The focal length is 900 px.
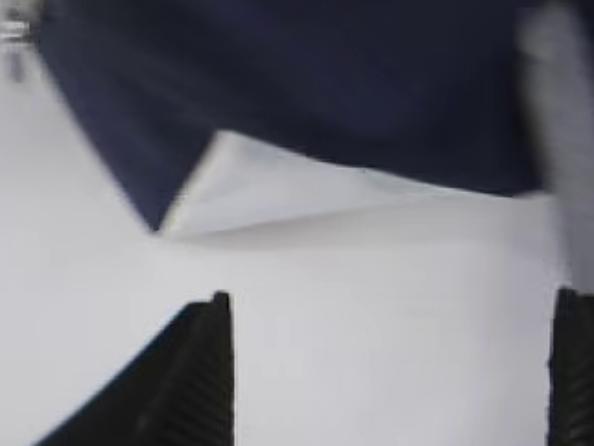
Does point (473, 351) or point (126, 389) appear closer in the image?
point (126, 389)

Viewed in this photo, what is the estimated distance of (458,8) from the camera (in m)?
0.16

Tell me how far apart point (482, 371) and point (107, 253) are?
14.2cm

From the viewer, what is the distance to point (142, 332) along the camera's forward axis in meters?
0.32

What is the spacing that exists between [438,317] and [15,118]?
16.4cm

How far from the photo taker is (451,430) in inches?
13.17

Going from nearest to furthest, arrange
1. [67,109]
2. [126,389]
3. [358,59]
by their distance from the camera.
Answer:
[126,389] < [358,59] < [67,109]

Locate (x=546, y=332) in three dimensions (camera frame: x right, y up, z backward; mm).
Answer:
(97, -43, -346)

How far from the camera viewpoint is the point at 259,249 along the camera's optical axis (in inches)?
12.87

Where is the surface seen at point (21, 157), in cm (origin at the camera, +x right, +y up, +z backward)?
(-9.1, 2.2, -31.4)

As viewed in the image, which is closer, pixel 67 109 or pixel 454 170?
pixel 454 170

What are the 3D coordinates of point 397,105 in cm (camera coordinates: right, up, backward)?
(1.8, 2.1, -15.7)

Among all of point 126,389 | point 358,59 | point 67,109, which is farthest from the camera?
point 67,109

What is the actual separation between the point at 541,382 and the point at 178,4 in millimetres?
241

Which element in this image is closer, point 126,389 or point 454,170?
point 126,389

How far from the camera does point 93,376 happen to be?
313mm

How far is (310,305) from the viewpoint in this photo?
329 mm

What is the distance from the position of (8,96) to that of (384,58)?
0.641 feet

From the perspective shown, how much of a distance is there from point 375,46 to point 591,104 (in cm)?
4.6

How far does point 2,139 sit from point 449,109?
0.20 metres

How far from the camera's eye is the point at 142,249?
31.9 cm

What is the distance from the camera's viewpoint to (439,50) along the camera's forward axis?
157 millimetres

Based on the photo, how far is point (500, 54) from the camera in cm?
16.1
